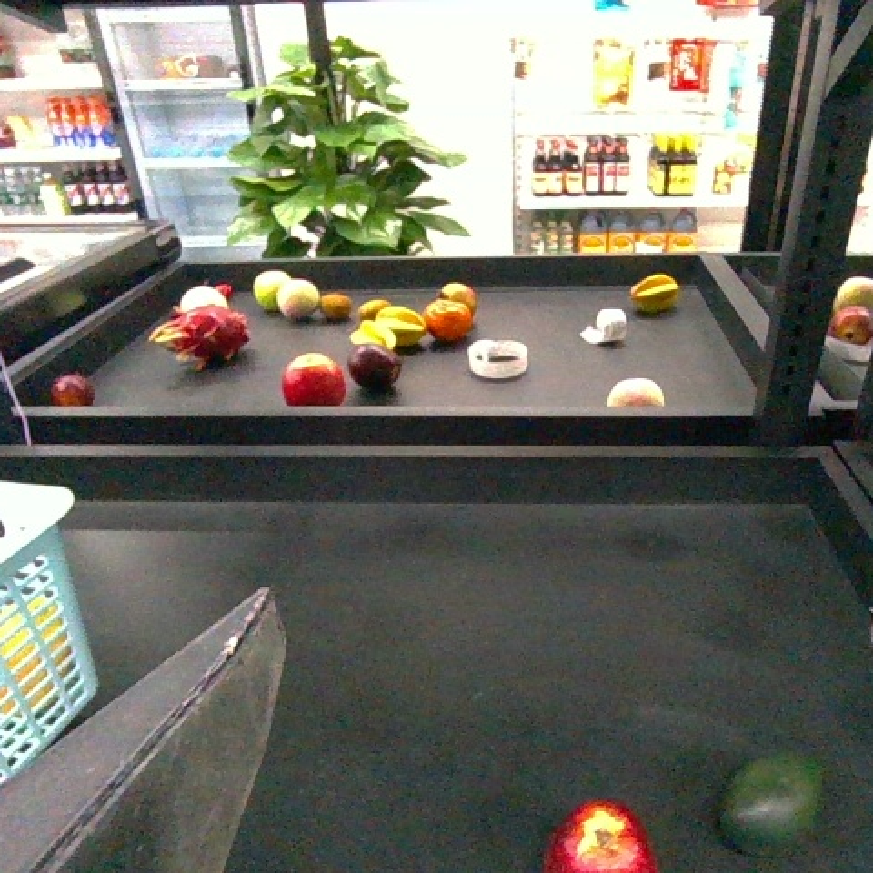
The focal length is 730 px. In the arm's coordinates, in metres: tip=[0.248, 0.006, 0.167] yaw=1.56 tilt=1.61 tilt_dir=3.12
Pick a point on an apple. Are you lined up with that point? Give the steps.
Apple: pixel (599, 839)
Spot straight below the gripper: below the picture
Error right in the picture: about 0.042 m
Error up in the picture: about 0.204 m
Picture right, in the arm's axes = (cos(yaw), sin(yaw)) = (cos(1.56), sin(1.56)) = (0.011, 1.000)
Picture up, in the arm's axes = (-sin(yaw), cos(yaw)) = (-1.000, 0.011)
Move = error right * picture right + error up * picture up = 0.042 * (0.011, 1.000) + 0.204 * (-1.000, 0.011) = (-0.204, 0.044) m
Goal = tip + move = (0.248, 0.006) + (-0.204, 0.044) = (0.044, 0.050) m
Length of the move = sqrt((-0.204)^2 + 0.044^2) = 0.209 m
Lined up (within 0.02 m)? 0.209 >= 0.02, so no
